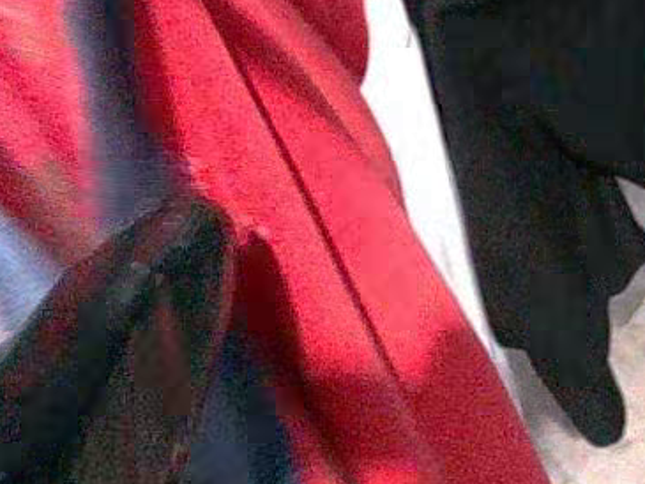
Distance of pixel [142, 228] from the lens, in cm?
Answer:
approx. 8.7 cm
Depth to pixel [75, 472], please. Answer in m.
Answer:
approx. 0.064 m
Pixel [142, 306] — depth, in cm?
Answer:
approx. 7.5 cm
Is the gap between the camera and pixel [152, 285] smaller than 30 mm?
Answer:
nope
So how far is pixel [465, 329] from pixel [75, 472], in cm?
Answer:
approx. 8.7 cm
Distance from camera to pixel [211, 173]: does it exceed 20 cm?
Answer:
nope
